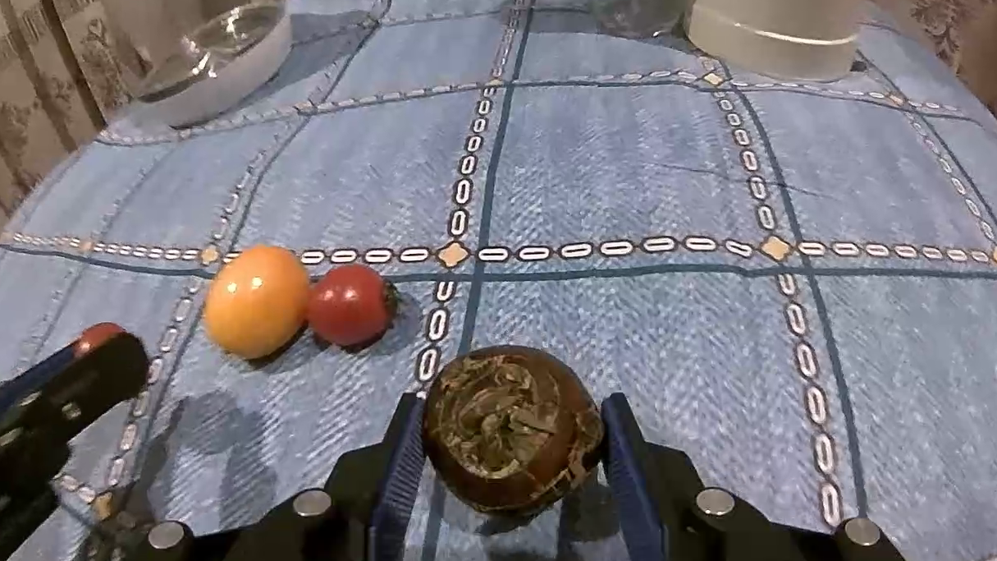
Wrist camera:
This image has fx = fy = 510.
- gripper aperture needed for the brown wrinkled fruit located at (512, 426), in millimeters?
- 38 millimeters
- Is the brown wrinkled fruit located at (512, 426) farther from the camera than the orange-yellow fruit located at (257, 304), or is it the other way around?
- the orange-yellow fruit
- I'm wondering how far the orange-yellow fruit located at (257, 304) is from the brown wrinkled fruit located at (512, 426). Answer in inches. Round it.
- 4 inches
